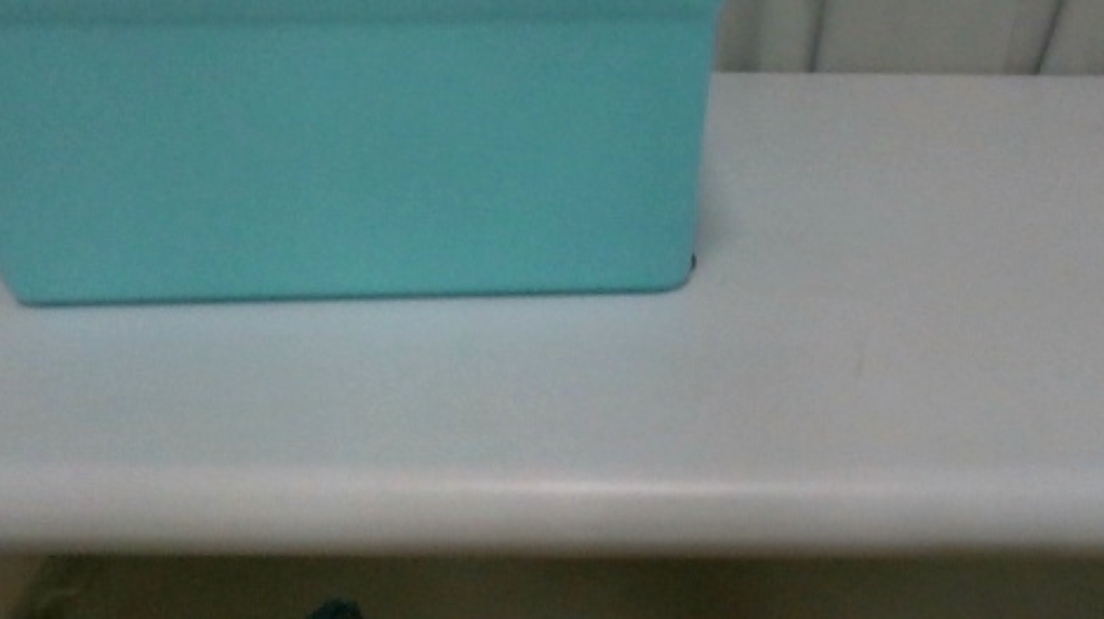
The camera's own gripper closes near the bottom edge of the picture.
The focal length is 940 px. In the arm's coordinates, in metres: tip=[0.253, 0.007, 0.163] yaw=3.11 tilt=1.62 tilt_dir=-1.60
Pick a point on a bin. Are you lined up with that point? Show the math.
Bin: at (342, 114)
Where the gripper would land if lowered straight down: below the picture
Gap right in the picture ≈ -0.106 m
Gap up in the picture ≈ 0.229 m
Picture right, in the arm's axes = (cos(yaw), sin(yaw)) = (cos(3.11), sin(3.11)) = (-1.000, 0.032)
Picture up, in the arm's axes = (-sin(yaw), cos(yaw)) = (-0.032, -1.000)
Move = gap right × picture right + gap up × picture up = -0.106 × (-1.000, 0.032) + 0.229 × (-0.032, -1.000) = (0.099, -0.232) m
Goal = tip + move = (0.253, 0.007) + (0.099, -0.232) = (0.352, -0.225) m
Distance to move = √(0.099² + (-0.232)²) = 0.252 m
Lined up (within 0.02 m)? 0.252 ≥ 0.02, so no
